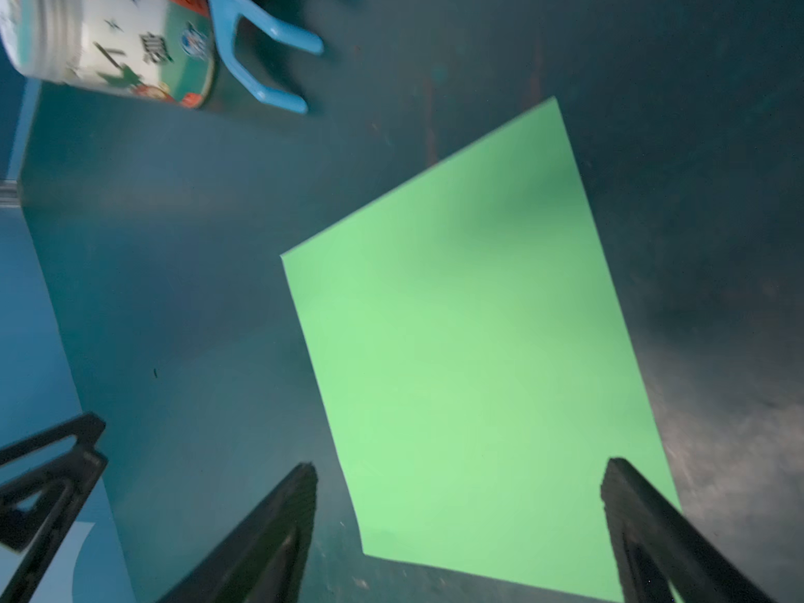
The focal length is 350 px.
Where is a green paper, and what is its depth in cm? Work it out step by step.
Location: (456, 298)
Opposite edges: (415, 177), (540, 587)
Size in pixels = √((540 - 415)² + (587 - 177)²) = 429 px
Physical size ≈ 19.4 cm
Depth = focal length · physical size / size in pixels = 350 · 19.4 / 429 = 15.8 cm
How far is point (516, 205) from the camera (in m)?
0.144
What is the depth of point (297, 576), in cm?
8.7
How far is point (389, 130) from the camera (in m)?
0.171
